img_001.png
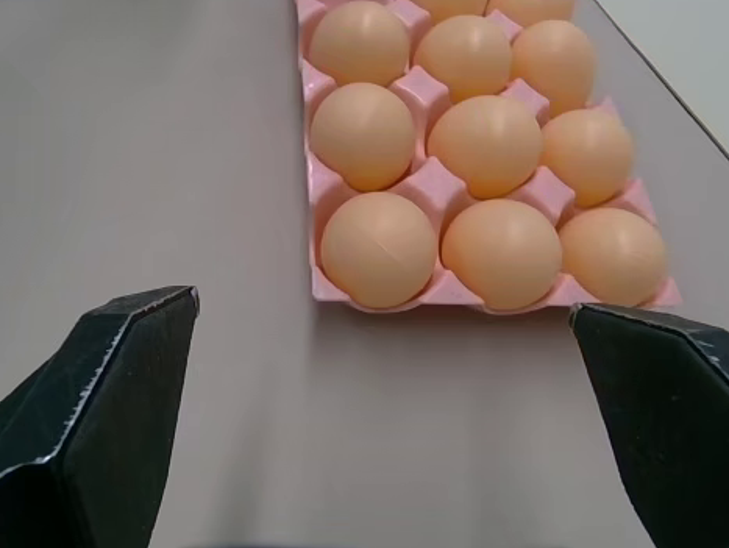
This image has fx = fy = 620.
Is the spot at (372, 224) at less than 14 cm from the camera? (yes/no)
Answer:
No.
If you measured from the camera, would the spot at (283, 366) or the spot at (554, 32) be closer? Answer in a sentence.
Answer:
Of the two, the spot at (283, 366) and the spot at (554, 32), the one nearest the camera is the spot at (283, 366).
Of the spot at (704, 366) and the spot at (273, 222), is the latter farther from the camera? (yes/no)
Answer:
Yes.
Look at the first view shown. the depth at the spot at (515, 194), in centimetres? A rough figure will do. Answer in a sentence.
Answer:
The spot at (515, 194) lies at roughly 24 cm from the camera.
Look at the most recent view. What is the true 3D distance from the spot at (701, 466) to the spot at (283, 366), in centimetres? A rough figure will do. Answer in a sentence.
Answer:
The Euclidean distance from the spot at (701, 466) to the spot at (283, 366) measures 15 cm.
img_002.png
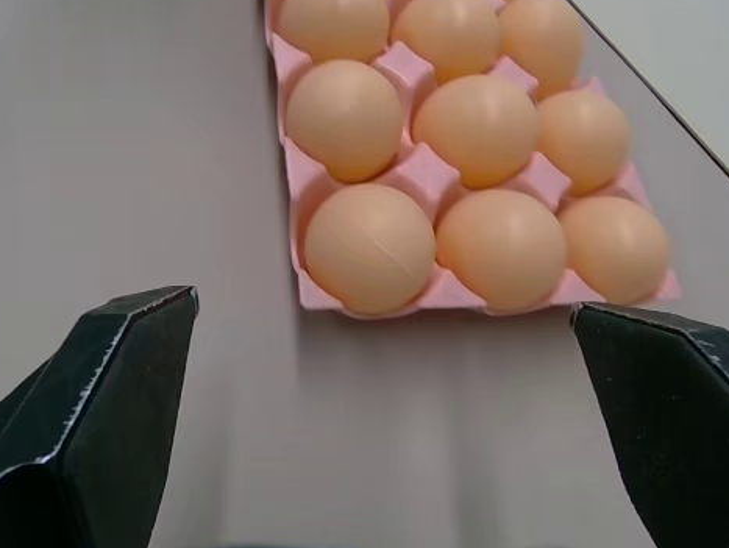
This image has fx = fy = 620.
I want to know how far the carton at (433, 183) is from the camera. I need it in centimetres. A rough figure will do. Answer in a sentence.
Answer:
The carton at (433, 183) is at a depth of 21 cm.
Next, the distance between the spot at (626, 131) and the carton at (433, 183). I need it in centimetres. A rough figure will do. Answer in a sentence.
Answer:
As the crow flies, the spot at (626, 131) to the carton at (433, 183) is 8 cm.
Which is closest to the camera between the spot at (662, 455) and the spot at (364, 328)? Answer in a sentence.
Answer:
Looking at the spot at (662, 455) and the spot at (364, 328), the camera sits closer to the spot at (662, 455).
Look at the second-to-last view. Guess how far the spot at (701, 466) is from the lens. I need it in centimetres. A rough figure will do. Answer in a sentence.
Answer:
In camera coordinates, the spot at (701, 466) has a depth of 7 cm.
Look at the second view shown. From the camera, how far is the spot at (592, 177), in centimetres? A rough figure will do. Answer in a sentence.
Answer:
The distance from the camera to the spot at (592, 177) is 23 cm.
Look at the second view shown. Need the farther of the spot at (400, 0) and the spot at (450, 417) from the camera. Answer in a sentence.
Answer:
From the camera's viewpoint, the farther of the spot at (400, 0) and the spot at (450, 417) is the spot at (400, 0).
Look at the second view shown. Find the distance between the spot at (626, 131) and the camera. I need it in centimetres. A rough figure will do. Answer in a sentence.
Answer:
From the lens, the spot at (626, 131) is about 23 cm away.
